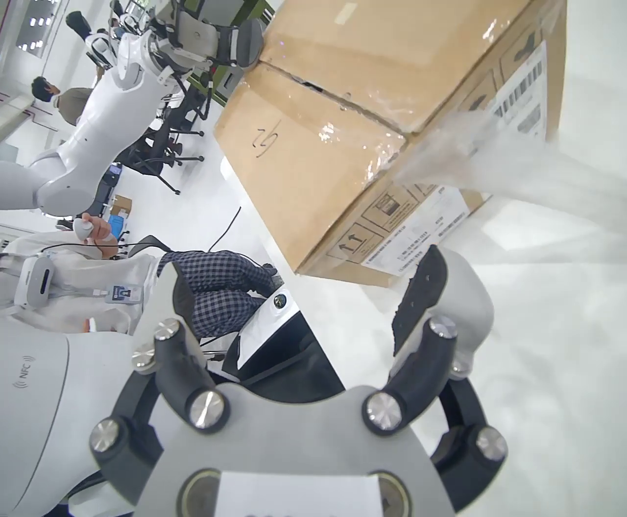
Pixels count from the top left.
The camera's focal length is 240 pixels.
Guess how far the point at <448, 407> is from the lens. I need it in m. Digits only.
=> 0.074
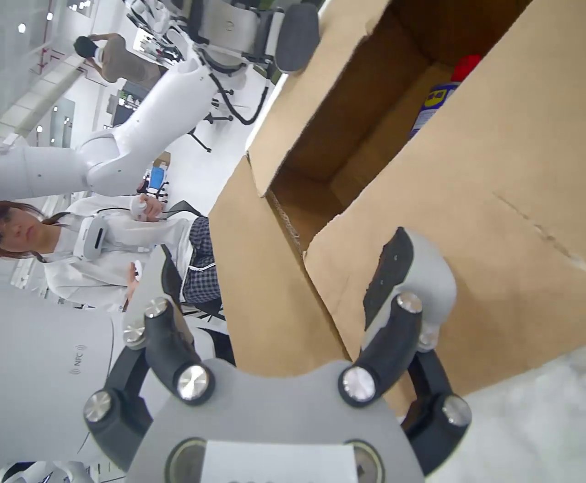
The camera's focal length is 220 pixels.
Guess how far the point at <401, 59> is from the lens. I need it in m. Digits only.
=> 0.262
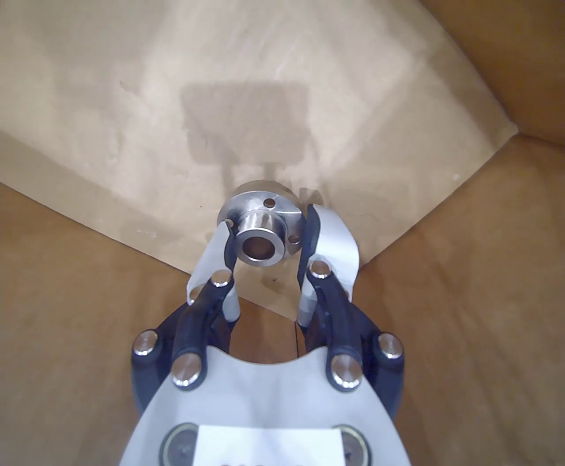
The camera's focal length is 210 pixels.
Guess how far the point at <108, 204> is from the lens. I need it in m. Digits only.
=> 0.144
